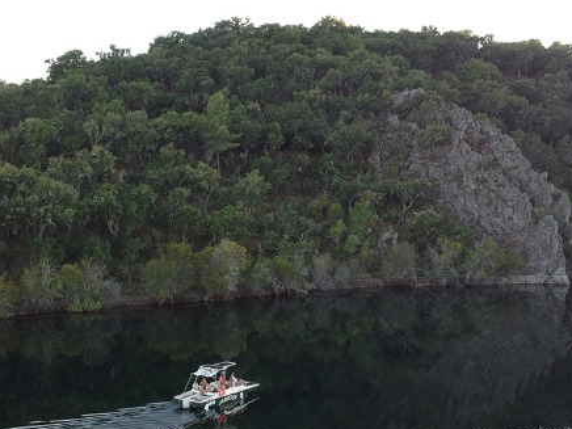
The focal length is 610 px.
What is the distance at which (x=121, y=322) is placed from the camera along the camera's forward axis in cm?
5971

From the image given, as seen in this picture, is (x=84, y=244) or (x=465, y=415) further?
(x=84, y=244)

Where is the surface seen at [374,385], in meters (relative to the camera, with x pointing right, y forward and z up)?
(5.59, 39.47, -10.91)

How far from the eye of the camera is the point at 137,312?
64.3 metres

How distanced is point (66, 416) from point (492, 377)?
27084 millimetres

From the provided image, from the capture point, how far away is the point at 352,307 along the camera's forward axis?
69.3m

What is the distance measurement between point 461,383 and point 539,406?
544 centimetres

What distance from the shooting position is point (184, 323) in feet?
194

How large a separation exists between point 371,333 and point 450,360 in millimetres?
10872

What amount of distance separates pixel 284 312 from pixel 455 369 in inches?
985

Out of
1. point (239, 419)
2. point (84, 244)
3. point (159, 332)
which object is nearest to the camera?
point (239, 419)

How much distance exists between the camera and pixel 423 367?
44.2 meters

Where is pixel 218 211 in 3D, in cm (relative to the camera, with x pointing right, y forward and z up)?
(-884, 7915, 31)

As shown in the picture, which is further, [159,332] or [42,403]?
[159,332]

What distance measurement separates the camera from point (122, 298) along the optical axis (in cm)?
6749

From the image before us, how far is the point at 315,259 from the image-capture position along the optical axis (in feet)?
259

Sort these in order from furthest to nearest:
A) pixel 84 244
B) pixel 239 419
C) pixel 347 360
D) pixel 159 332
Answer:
pixel 84 244, pixel 159 332, pixel 347 360, pixel 239 419

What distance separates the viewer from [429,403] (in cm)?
3595

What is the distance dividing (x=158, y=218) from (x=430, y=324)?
36761mm

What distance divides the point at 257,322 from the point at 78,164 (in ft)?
107

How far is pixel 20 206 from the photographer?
66070mm

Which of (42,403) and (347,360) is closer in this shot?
(42,403)

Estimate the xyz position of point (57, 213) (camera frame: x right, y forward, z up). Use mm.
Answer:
(-25605, 66857, 139)
